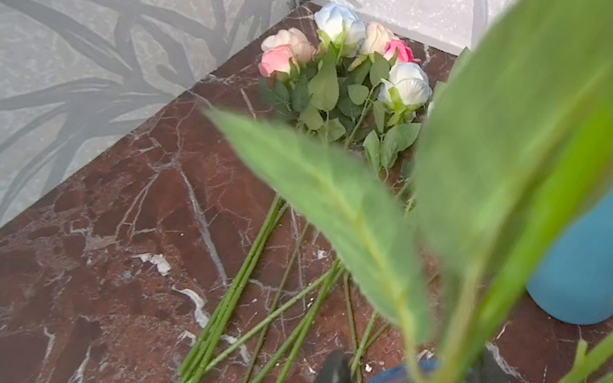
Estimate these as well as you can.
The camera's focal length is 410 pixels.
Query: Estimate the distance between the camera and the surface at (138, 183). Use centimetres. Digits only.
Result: 62.4
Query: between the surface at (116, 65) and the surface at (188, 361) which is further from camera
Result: surface at (116, 65)
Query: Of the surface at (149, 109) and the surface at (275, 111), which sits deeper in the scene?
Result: surface at (149, 109)
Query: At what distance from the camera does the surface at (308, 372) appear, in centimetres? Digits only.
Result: 42.2
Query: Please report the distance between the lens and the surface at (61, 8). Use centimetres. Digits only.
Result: 62.1
